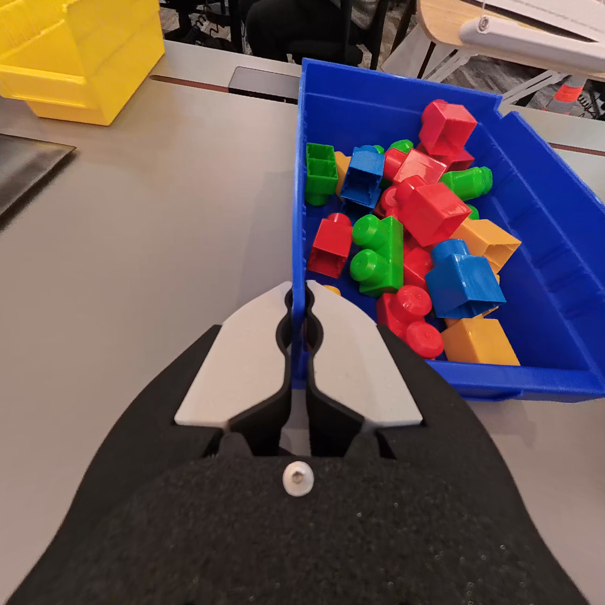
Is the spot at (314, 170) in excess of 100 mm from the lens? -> yes
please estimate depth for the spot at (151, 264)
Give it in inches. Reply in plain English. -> Looking through the camera, the spot at (151, 264) is about 9 in away.
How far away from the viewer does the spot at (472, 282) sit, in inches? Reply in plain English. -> Measured from the camera, the spot at (472, 282) is 7 in away.
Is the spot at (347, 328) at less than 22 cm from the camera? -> yes
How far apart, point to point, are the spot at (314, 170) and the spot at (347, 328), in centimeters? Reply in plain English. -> As the crow flies, the spot at (314, 170) to the spot at (347, 328) is 22 cm.
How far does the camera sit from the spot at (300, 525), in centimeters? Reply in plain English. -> The estimated depth of the spot at (300, 525) from the camera is 4 cm.
